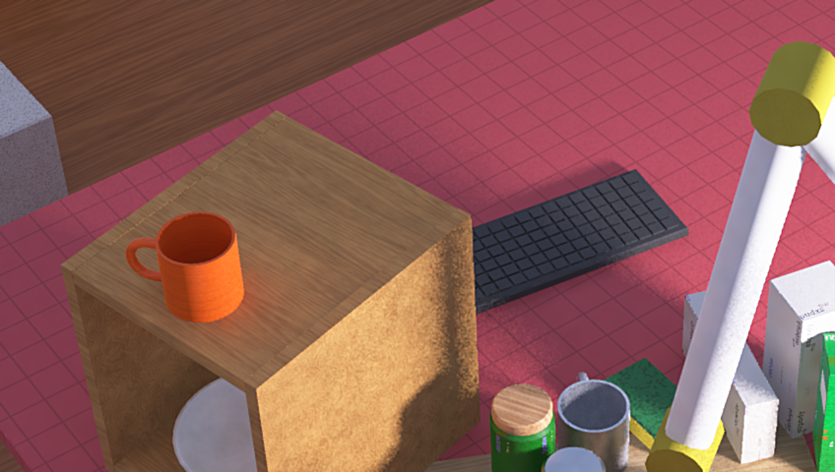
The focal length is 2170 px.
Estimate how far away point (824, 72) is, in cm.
188.9
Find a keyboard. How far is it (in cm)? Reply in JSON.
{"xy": [569, 238], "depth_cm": 264.0}
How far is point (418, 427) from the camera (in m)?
2.343
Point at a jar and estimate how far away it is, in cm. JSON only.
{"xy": [521, 429], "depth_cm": 223.8}
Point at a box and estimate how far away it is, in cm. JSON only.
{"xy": [798, 341], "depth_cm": 230.8}
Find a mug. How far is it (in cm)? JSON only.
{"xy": [596, 421], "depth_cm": 241.0}
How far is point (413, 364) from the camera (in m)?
2.276
